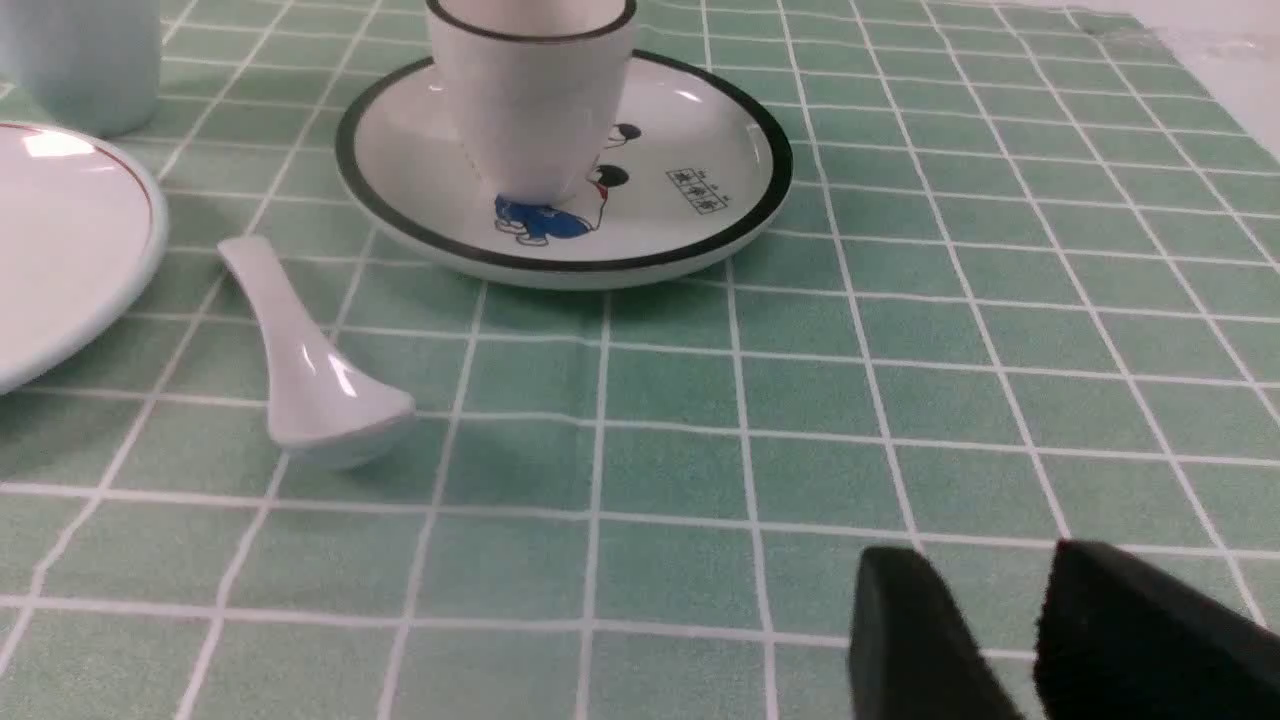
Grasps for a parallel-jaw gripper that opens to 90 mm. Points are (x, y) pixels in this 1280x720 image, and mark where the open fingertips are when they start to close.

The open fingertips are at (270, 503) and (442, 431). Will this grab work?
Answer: No

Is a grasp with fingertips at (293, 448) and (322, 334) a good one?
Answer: No

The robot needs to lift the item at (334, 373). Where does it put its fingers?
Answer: [[229, 381], [355, 332]]

